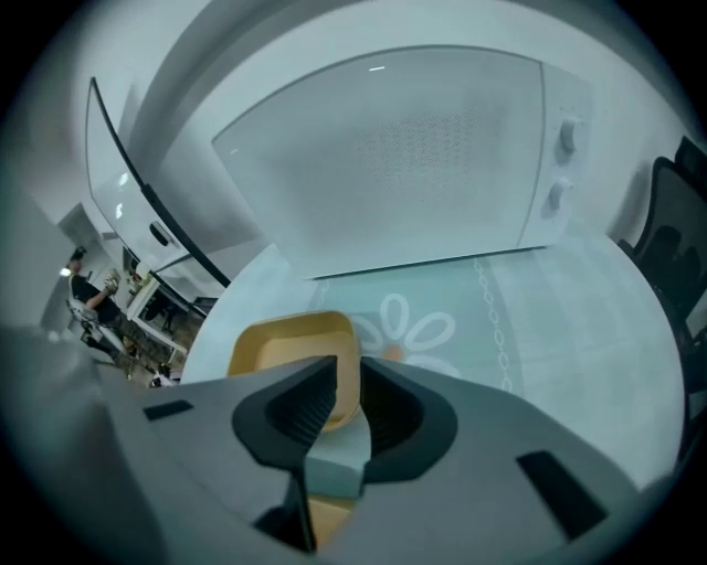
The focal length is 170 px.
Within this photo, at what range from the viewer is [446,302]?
0.197m

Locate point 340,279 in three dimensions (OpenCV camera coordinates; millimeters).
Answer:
(-21, 2, 285)

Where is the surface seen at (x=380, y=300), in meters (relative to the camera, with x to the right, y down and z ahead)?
(0.039, 0.032, 0.233)

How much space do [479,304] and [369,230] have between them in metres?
0.169

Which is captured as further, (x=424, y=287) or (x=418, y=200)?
(x=424, y=287)

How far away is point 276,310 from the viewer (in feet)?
0.933

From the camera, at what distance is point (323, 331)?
21.3 centimetres

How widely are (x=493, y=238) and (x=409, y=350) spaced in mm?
188

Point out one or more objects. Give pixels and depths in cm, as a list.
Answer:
- white microwave [409, 153]: 13.0 cm

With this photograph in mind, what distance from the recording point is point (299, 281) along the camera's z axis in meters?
0.317

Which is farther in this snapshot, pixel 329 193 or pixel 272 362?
pixel 272 362

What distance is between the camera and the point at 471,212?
0.542ft

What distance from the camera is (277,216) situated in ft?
0.653

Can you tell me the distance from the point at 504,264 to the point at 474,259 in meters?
0.047

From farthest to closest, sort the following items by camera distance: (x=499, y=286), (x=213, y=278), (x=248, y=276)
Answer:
(x=213, y=278)
(x=248, y=276)
(x=499, y=286)

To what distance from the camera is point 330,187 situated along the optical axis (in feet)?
0.540

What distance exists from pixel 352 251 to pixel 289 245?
3.69 inches

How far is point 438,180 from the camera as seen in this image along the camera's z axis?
14.6 centimetres
